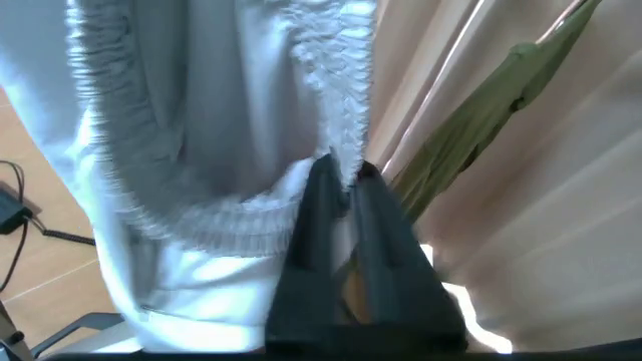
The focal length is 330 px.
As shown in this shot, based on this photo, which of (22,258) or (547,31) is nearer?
(547,31)

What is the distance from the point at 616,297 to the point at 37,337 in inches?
57.06

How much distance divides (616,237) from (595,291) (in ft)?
0.624

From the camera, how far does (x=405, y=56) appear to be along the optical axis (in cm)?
80.7

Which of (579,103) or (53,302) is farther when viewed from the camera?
(53,302)

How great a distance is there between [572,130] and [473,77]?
0.213 m

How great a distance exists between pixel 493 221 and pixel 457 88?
1.228 feet

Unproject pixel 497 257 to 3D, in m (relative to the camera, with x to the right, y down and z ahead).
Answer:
(0.512, 0.221, 0.936)

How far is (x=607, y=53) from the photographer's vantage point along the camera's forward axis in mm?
517

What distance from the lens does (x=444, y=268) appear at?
1138 mm

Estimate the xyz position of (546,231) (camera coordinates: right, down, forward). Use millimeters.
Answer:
(542, 121, 774)

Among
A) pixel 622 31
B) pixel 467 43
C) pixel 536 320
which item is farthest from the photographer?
pixel 536 320

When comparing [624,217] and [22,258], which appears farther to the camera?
[22,258]

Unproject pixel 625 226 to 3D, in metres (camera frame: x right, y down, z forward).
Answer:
(0.603, 0.090, 0.637)

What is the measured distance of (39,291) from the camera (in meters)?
0.936

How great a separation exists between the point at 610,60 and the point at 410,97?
1.398 feet

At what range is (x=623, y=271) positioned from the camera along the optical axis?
27.34 inches

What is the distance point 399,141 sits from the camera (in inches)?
39.29

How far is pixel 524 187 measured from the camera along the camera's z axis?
752mm

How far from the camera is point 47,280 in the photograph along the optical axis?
955 millimetres

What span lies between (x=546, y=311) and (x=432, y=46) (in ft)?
2.589

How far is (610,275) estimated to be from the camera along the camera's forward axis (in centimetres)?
72.1

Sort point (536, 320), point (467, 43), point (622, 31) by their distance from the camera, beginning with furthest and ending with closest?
1. point (536, 320)
2. point (467, 43)
3. point (622, 31)
